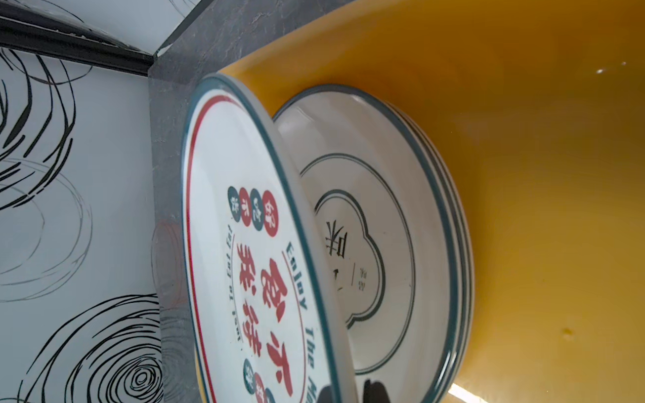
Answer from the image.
Report the depth value at point column 334, row 148. Tell me briefly.
Answer: The depth of point column 334, row 148 is 20.9 centimeters.
Determine the distance from point column 628, row 70 to point column 124, row 220. Use a full sentence.
Answer: From point column 628, row 70 to point column 124, row 220 it is 71.0 centimeters.
what depth is point column 402, row 359 at
Use a full sentence.
Answer: By my estimate, point column 402, row 359 is 16.5 centimeters from the camera.
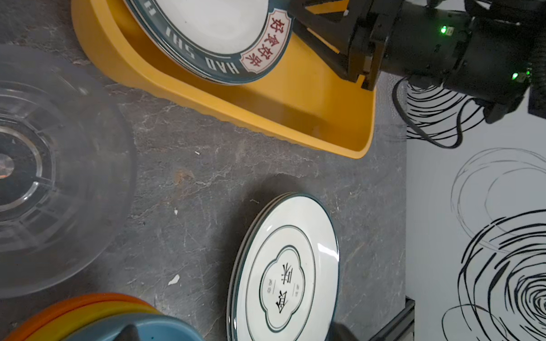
Report the depth value at point column 6, row 179. Tell me briefly.
Answer: The depth of point column 6, row 179 is 15.9 centimeters.
Determine the distance from point column 238, row 318 to point column 207, row 60. Use a full sentence.
Answer: From point column 238, row 318 to point column 207, row 60 it is 21.5 centimeters.
what depth is point column 238, row 318 at
Use a full sentence.
Answer: By my estimate, point column 238, row 318 is 28.0 centimeters from the camera.
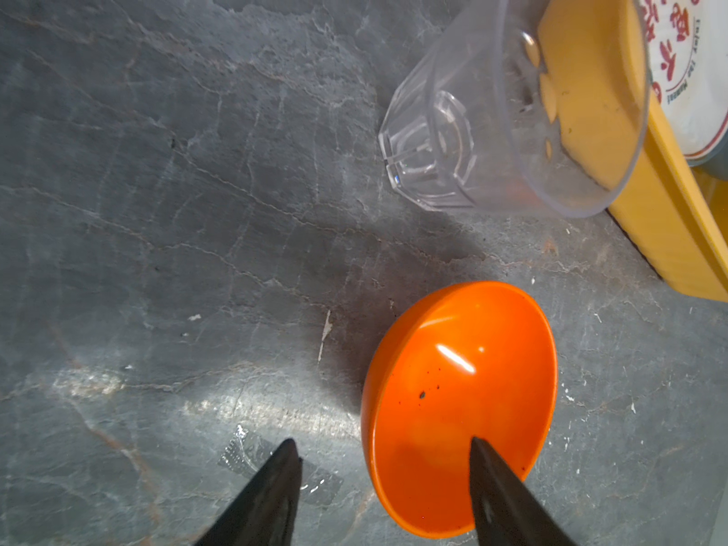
Report the depth value at point column 220, row 155. Tell me briefly.
Answer: The depth of point column 220, row 155 is 13.7 centimeters.
Determine the distance from point column 448, row 480 to point column 220, row 155. Use a full sentence.
Answer: From point column 448, row 480 to point column 220, row 155 it is 18.7 centimeters.
what depth is point column 448, row 480 at
Use a full sentence.
Answer: By my estimate, point column 448, row 480 is 16.0 centimeters from the camera.
